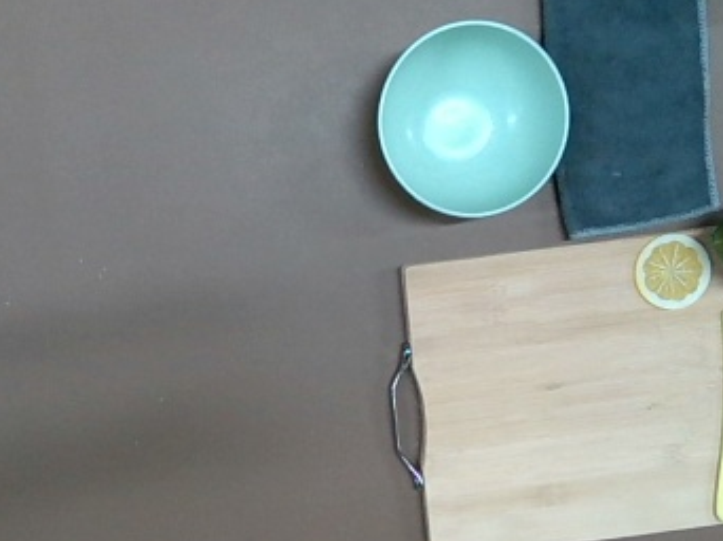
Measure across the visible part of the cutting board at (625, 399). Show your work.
True size ≈ 23.4 cm
Edges: (605, 241), (642, 533)
Size in the image = √((642 − 605)² + (533 − 241)²) = 294 px
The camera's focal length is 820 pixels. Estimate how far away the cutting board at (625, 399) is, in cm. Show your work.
Distance from the camera = focal length × true size ÷ size in the image = 820 × 23.4 ÷ 294 = 65.3 cm
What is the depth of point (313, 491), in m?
0.639
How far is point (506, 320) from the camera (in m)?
0.618
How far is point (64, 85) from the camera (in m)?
0.593
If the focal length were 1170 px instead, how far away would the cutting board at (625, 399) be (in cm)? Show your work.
Distance from the camera = focal length × true size ÷ size in the image = 1170 × 23.4 ÷ 294 = 93.1 cm
